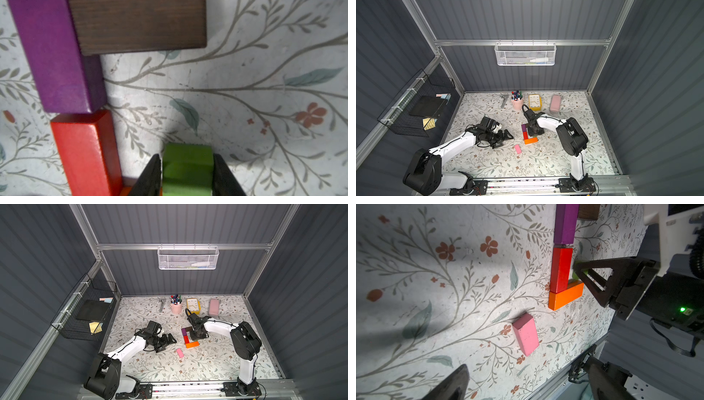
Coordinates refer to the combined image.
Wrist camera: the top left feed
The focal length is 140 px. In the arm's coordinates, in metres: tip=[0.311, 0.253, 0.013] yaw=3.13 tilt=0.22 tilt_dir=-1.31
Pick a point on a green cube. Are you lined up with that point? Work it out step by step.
Green cube: at (187, 172)
Going straight down, the gripper lands at: (189, 162)
Error right in the image: about -0.001 m
Error up in the image: about 0.004 m
Image right, in the arm's axes = (cos(yaw), sin(yaw)) = (cos(3.13), sin(3.13)) = (-1.000, 0.012)
Image up, in the arm's axes = (-sin(yaw), cos(yaw)) = (-0.012, -1.000)
Move = error right * image right + error up * image up = -0.001 * (-1.000, 0.012) + 0.004 * (-0.012, -1.000) = (0.001, -0.004) m
New position = tip + move = (0.311, 0.253) + (0.001, -0.004) = (0.312, 0.249) m
Length of the move = sqrt(0.001^2 + (-0.004)^2) = 0.004 m
Lined up (within 0.02 m)? 0.004 < 0.02, so yes
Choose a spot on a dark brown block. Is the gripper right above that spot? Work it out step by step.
Dark brown block: at (135, 11)
Going straight down, the gripper lands at: (189, 162)
Error right in the image: about -0.023 m
Error up in the image: about 0.084 m
Image right, in the arm's axes = (cos(yaw), sin(yaw)) = (cos(3.13), sin(3.13)) = (-1.000, 0.012)
Image up, in the arm's axes = (-sin(yaw), cos(yaw)) = (-0.012, -1.000)
Move = error right * image right + error up * image up = -0.023 * (-1.000, 0.012) + 0.084 * (-0.012, -1.000) = (0.022, -0.084) m
New position = tip + move = (0.311, 0.253) + (0.022, -0.084) = (0.333, 0.169) m
Length of the move = sqrt(0.022^2 + (-0.084)^2) = 0.087 m
Lined up (within 0.02 m)? 0.087 >= 0.02, so no
